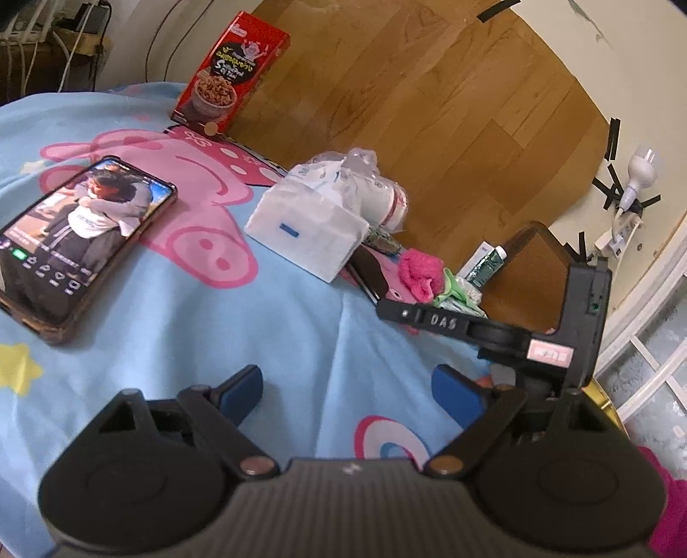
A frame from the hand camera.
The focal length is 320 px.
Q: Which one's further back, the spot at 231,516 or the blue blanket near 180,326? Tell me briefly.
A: It's the blue blanket near 180,326.
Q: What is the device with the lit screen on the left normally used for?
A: Calls, messages and viewing media
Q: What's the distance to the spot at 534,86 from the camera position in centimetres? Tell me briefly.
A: That's 44.6 centimeters.
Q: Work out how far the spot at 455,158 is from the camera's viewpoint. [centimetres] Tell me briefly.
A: Somewhere near 54.1 centimeters.
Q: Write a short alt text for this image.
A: Black gripper above a blue cartoon-print cloth scattered with everyday items.
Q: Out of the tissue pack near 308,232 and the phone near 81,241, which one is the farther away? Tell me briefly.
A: I think the tissue pack.
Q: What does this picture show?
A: A black gripper is held over a light blue cloth with pink cartoon designs, on which lie a phone, a red box, a white packet and other small items.
